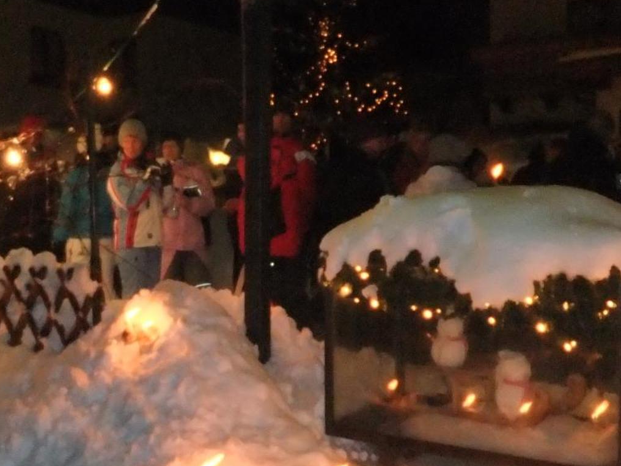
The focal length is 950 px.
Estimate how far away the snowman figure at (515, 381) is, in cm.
520.3
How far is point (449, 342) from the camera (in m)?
5.30
